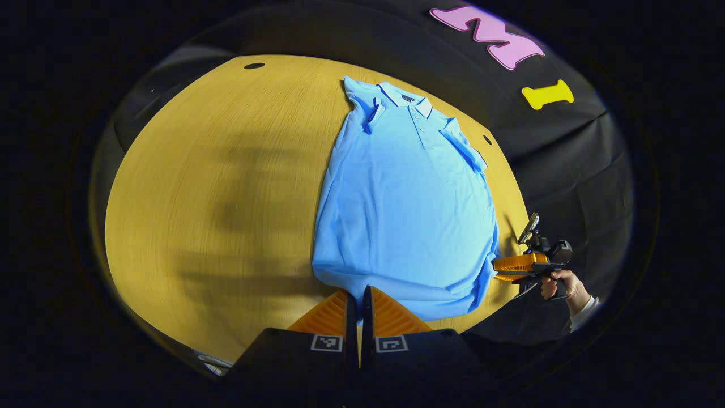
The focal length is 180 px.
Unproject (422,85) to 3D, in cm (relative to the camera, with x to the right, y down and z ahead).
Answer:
(21.1, -48.1, 46.2)

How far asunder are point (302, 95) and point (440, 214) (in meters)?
0.342

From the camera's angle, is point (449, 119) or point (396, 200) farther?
point (449, 119)

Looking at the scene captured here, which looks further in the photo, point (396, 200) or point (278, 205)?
point (396, 200)

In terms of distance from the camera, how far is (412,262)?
0.705ft

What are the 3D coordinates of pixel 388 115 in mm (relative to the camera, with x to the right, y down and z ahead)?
(54, -212, 319)

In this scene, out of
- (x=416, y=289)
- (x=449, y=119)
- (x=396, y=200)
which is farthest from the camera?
(x=449, y=119)

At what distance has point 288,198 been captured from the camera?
18.8 centimetres

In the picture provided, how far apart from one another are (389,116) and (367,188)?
8.31 inches

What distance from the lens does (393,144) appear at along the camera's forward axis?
11.25 inches

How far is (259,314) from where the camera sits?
0.417 feet

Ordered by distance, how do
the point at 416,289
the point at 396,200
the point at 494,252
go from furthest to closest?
the point at 494,252 > the point at 396,200 > the point at 416,289

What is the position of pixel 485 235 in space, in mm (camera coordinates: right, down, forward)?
(255, 63, 308)

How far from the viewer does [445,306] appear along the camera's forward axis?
0.683ft

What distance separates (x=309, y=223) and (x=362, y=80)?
1.450ft

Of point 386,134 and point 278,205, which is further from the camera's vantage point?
point 386,134

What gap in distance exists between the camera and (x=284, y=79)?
0.266 meters

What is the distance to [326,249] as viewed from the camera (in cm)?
17.8

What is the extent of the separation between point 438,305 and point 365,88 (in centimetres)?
49.5

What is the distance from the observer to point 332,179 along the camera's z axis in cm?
21.2

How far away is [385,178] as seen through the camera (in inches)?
9.73

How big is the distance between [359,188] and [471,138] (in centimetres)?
51.6
